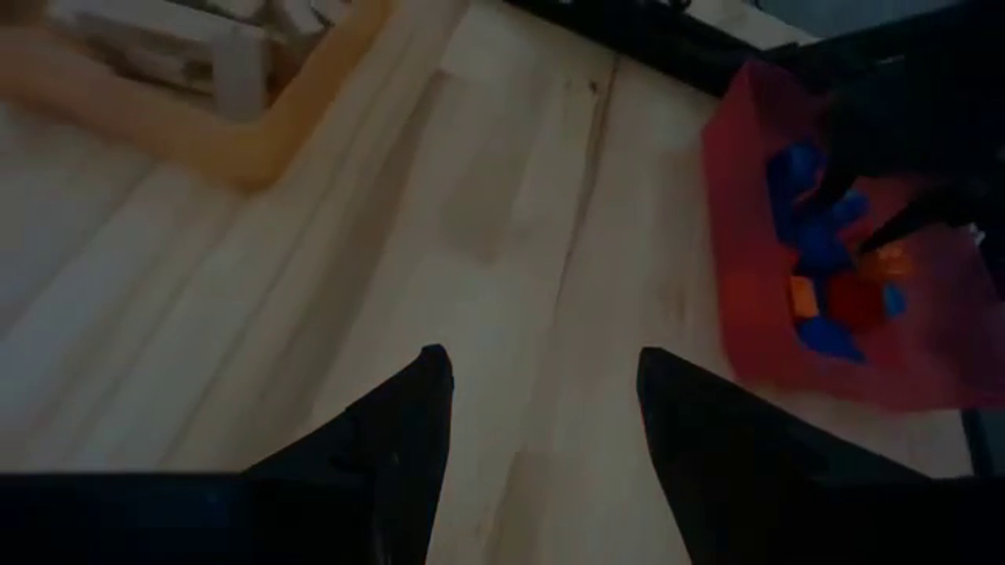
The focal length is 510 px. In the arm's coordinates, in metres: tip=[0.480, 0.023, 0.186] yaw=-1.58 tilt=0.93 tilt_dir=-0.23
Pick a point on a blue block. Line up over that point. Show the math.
Blue block: at (825, 336)
Spot straight below the gripper: (428, 501)
Offset right in the image ≈ 0.246 m
Offset up in the image ≈ 0.104 m
Image right, in the arm's axes = (cos(yaw), sin(yaw)) = (cos(-1.58), sin(-1.58)) = (-0.009, -1.000)
Image up, in the arm's axes = (-sin(yaw), cos(yaw)) = (1.000, -0.009)
Move = offset right × image right + offset up × image up = 0.246 × (-0.009, -1.000) + 0.104 × (1.000, -0.009) = (0.102, -0.247) m
Target = tip + move = (0.480, 0.023) + (0.102, -0.247) = (0.582, -0.224) m
Distance to move = √(0.102² + (-0.247)²) = 0.267 m
Lined up to begin with (within 0.02 m)? 0.267 ≥ 0.02, so no
